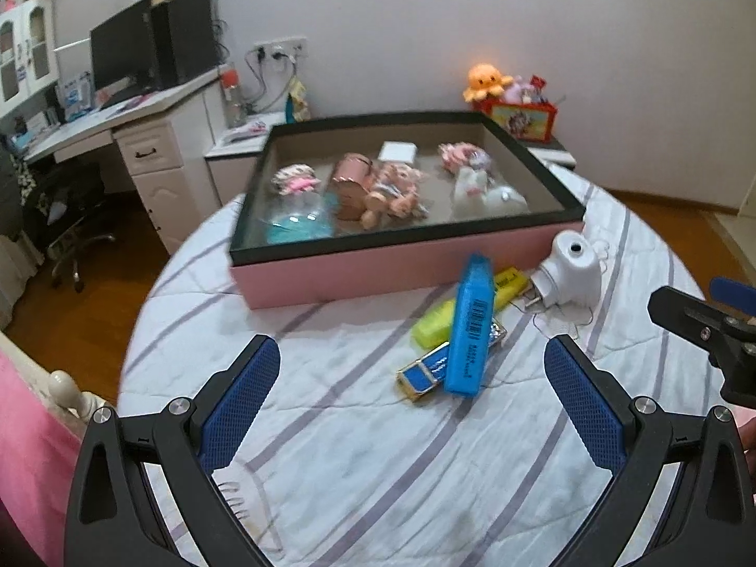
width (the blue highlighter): 25 mm.
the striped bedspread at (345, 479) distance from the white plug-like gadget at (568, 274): 199 mm.
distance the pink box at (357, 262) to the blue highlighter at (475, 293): 83 mm.
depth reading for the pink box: 218 mm.
